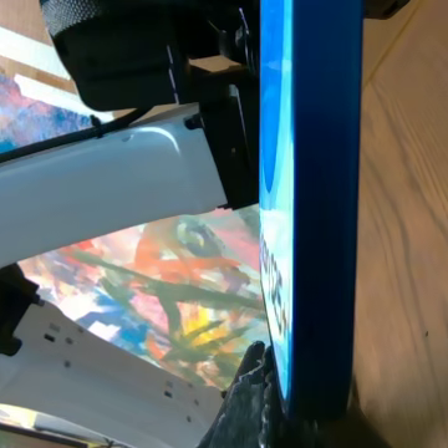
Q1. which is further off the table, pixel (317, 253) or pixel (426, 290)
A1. pixel (317, 253)

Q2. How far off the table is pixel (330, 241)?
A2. 10.3in

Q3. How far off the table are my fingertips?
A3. 9.7in

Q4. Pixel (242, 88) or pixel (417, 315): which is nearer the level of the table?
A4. pixel (417, 315)

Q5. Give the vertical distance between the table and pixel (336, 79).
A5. 10.6in

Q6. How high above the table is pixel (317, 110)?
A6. 10.6in

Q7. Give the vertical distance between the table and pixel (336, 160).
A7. 10.5in

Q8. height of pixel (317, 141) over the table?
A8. 10.6in

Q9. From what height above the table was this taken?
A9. 11.2in

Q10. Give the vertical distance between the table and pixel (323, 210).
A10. 10.4in

